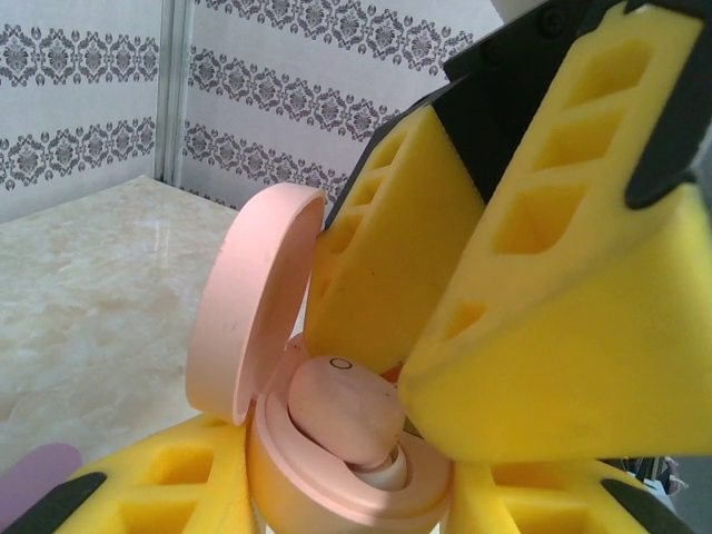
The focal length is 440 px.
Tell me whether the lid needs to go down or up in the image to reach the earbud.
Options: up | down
down
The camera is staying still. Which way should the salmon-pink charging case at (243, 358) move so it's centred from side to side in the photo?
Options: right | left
right
